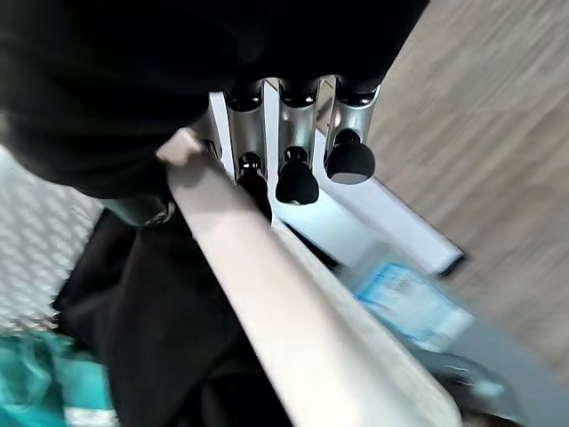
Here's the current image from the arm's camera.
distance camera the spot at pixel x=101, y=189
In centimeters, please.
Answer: ~7.9 centimeters
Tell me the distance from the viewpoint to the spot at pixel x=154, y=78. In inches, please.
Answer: ~2.0 inches
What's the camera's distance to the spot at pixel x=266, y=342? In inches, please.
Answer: ~2.8 inches
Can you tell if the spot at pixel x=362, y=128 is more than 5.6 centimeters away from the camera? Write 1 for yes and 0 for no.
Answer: 1
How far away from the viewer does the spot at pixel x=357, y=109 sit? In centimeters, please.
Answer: ~10.9 centimeters
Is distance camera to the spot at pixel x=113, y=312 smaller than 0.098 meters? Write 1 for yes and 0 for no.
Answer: 0
